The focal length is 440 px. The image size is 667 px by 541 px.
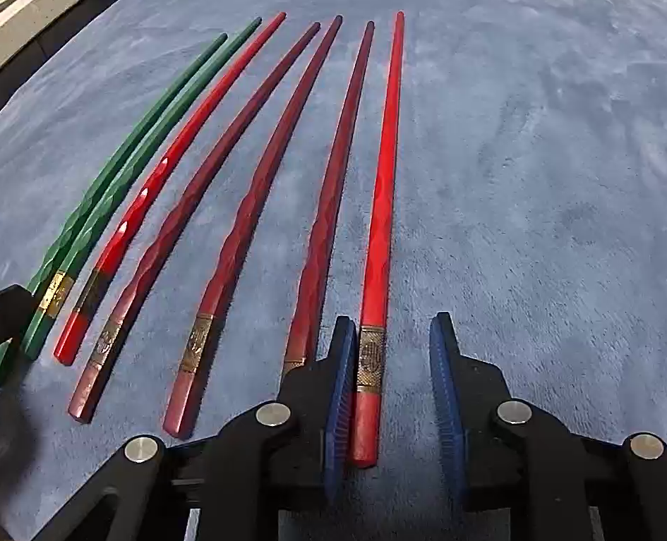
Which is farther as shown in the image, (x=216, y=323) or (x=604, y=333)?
(x=216, y=323)

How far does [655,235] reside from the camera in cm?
12.4

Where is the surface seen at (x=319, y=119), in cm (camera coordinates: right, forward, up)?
(-0.7, 18.5, 6.6)

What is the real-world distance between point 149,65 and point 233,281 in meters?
0.20

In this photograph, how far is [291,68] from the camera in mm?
214

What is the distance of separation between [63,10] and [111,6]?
7.5 cm

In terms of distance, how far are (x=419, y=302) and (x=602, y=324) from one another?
0.06m

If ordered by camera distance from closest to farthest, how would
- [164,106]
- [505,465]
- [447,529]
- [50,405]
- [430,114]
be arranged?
[505,465], [447,529], [50,405], [430,114], [164,106]

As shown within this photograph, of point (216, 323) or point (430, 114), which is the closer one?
point (216, 323)

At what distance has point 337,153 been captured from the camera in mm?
169

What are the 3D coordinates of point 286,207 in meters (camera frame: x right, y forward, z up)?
(-0.018, 0.161, 0.023)

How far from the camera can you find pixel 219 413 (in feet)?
0.41

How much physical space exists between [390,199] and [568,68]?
0.12 metres

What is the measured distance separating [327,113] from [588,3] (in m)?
0.20

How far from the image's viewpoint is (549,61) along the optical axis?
185 millimetres

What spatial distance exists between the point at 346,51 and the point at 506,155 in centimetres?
11.2

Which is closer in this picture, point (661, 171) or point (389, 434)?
point (389, 434)

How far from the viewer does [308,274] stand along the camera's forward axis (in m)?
0.14

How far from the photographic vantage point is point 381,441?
111mm

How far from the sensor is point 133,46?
282 mm

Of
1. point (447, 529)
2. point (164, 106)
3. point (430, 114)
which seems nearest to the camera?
point (447, 529)

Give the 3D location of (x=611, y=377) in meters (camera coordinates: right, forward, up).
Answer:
(0.078, 0.105, -0.033)

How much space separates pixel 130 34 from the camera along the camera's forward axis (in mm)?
301
